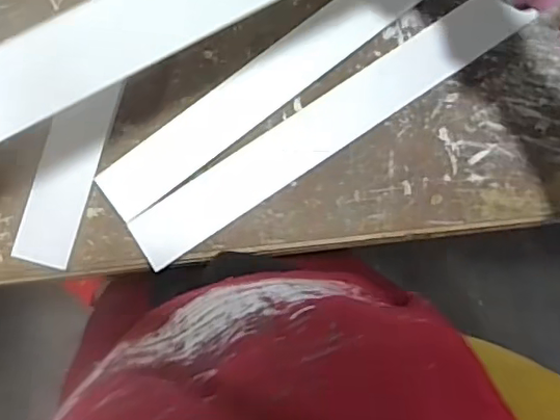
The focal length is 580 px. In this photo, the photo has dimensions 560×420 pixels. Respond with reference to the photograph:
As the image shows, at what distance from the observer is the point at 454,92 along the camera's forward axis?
46.1 cm

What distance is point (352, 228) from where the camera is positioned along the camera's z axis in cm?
45.4

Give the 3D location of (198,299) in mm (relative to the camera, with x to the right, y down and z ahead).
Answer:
(-46, 48, 333)

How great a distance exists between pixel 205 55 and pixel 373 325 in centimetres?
25.2

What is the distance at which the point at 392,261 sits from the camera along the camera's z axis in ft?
5.048

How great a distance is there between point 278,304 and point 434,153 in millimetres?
218

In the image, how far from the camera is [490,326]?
137.3cm

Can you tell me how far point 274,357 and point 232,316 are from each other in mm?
53

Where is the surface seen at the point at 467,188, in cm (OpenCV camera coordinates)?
(14.0, -1.9, 46.1)

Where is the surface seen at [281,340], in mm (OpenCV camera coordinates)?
(-1, 55, 268)

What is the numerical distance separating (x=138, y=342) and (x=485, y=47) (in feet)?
1.083

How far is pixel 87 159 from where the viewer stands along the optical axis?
408 mm

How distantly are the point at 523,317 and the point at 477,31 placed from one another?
103.0 centimetres

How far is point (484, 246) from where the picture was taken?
139.3 cm

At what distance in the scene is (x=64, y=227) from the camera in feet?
1.337

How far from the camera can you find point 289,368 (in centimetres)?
24.6

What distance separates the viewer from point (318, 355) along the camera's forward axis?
249 mm

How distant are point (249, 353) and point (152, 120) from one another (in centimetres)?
22.2
